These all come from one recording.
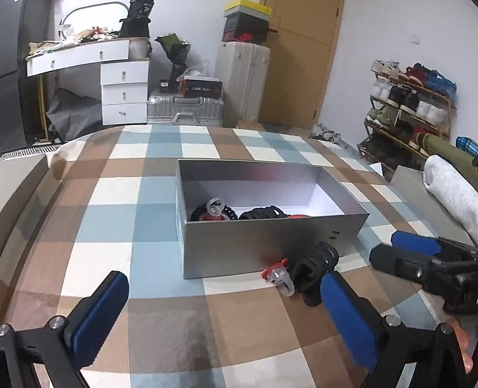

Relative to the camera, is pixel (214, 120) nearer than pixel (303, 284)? no
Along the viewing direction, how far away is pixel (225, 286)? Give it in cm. 18.1
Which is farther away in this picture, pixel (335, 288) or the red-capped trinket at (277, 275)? red-capped trinket at (277, 275)
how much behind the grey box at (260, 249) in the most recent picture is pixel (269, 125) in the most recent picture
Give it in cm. 201.8
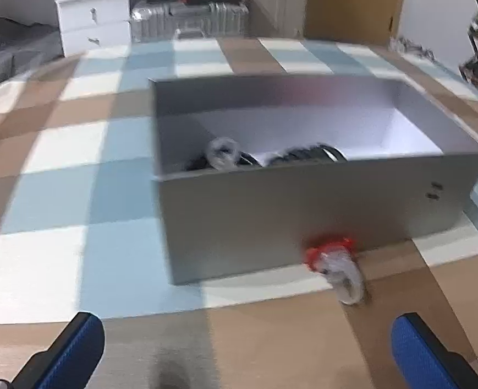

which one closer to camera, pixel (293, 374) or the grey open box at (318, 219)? pixel (293, 374)
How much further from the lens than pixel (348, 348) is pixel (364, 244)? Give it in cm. 4.0
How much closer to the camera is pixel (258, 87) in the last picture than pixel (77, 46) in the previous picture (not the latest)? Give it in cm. 75.8
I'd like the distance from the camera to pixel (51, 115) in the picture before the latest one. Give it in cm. 118.4
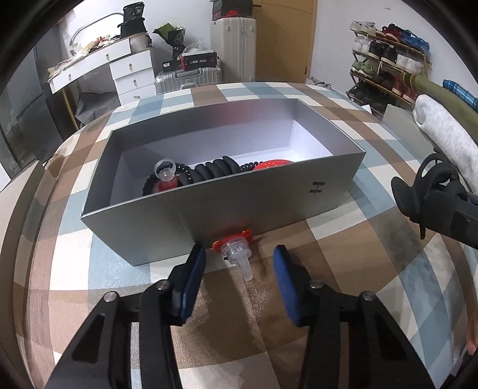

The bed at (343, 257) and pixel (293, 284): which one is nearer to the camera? pixel (293, 284)
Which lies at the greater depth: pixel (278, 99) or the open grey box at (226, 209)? pixel (278, 99)
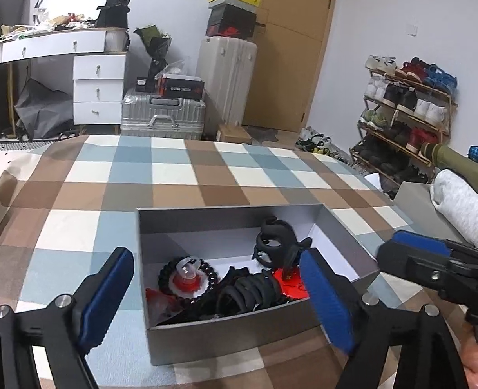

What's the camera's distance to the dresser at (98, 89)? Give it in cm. 121.0
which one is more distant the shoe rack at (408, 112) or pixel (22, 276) shoe rack at (408, 112)
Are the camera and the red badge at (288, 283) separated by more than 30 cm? no
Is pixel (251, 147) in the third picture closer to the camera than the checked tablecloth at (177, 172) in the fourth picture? yes
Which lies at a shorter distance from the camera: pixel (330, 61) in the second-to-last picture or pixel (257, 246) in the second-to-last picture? pixel (257, 246) in the second-to-last picture
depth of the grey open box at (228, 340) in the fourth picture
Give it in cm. 12.7
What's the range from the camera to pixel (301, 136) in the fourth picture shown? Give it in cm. 216.9
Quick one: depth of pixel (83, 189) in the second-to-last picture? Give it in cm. 16.8
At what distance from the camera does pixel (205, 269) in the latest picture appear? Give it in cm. 20.5
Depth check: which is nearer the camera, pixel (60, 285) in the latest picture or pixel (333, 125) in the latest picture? pixel (60, 285) in the latest picture
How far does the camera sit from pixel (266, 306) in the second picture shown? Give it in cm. 15.2
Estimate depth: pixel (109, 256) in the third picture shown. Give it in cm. 12.1
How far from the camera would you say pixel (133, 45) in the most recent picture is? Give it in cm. 142.8
